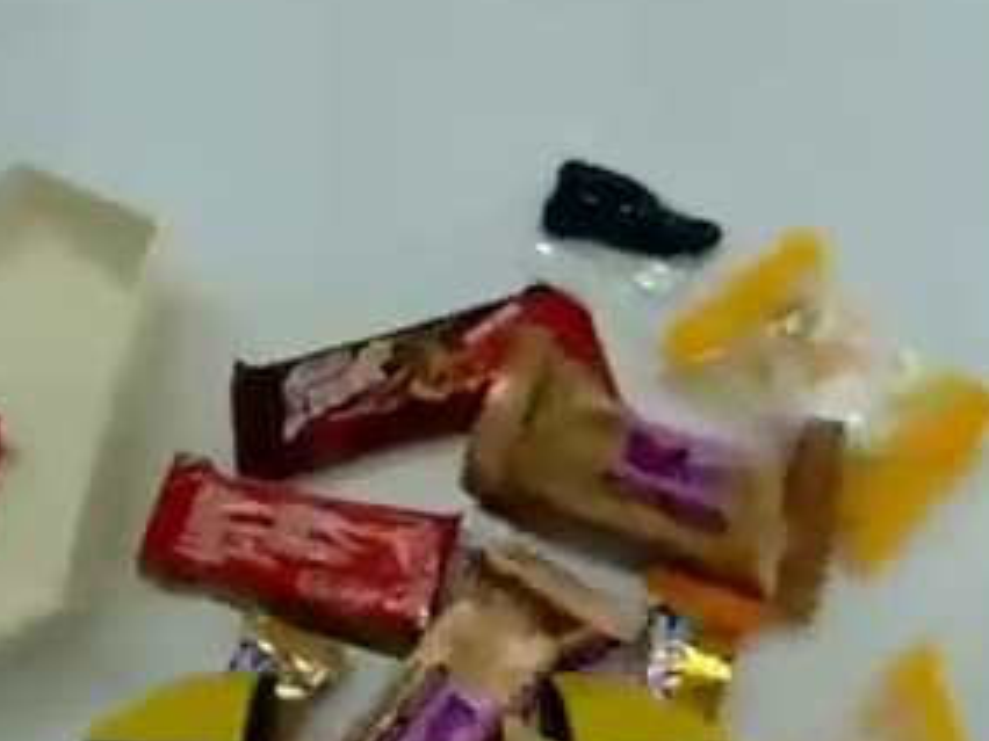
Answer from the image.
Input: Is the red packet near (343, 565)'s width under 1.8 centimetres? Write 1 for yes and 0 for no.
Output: 0
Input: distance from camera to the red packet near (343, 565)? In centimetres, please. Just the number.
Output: 15.9
